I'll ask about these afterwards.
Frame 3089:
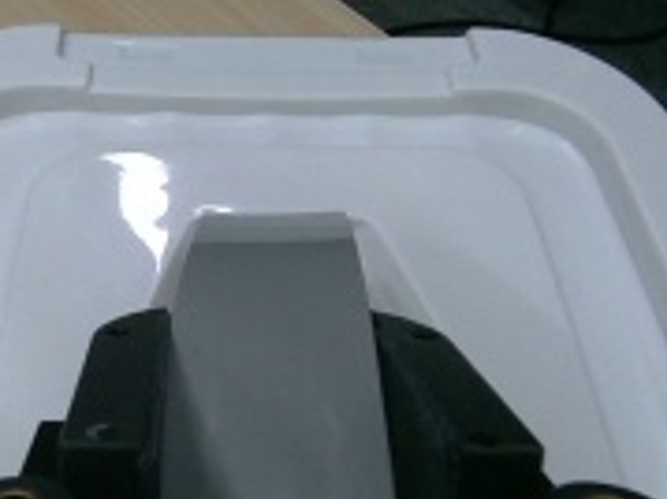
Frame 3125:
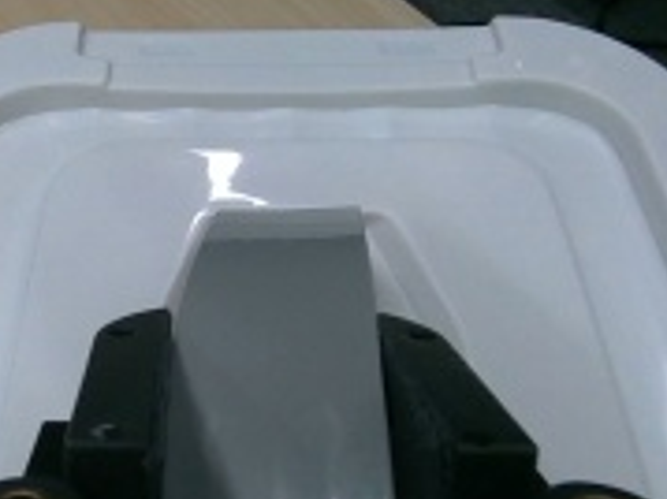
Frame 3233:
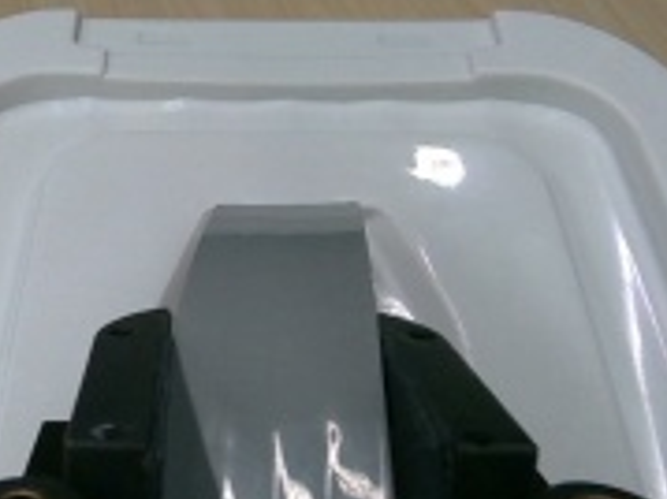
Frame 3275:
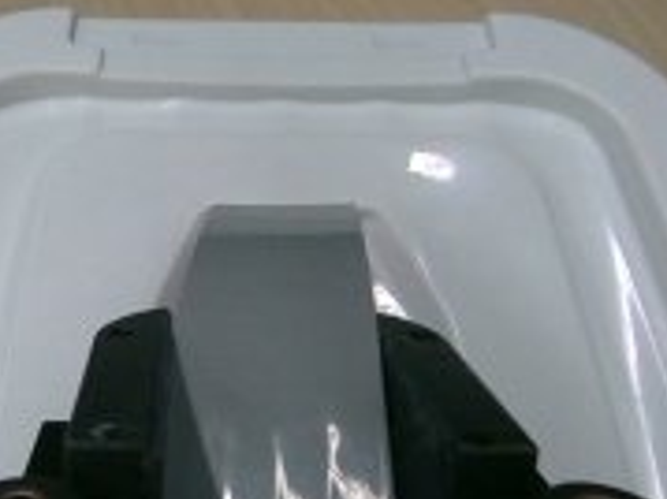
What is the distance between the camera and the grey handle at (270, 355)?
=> around 88 mm
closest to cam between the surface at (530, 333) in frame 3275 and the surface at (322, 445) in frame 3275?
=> the surface at (322, 445) in frame 3275
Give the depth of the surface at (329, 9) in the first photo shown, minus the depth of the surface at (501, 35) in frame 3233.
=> 231 mm
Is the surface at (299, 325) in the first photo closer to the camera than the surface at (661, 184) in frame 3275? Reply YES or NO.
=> YES
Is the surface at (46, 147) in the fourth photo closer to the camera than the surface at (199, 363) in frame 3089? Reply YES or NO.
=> NO
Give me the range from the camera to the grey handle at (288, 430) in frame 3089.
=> around 84 mm
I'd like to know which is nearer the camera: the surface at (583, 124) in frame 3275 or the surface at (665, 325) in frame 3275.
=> the surface at (665, 325) in frame 3275
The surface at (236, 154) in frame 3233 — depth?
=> around 166 mm
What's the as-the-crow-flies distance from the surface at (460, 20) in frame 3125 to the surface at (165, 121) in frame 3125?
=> around 1497 mm
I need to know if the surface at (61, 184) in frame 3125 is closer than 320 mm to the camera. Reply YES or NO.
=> YES
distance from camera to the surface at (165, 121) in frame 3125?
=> around 172 mm
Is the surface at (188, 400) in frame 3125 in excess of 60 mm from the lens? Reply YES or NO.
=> YES
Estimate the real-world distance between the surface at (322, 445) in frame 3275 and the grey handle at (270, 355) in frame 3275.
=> around 12 mm
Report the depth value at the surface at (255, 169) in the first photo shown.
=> around 165 mm
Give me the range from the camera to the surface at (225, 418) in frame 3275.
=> around 83 mm
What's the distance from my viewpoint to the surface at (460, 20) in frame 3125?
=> around 1594 mm
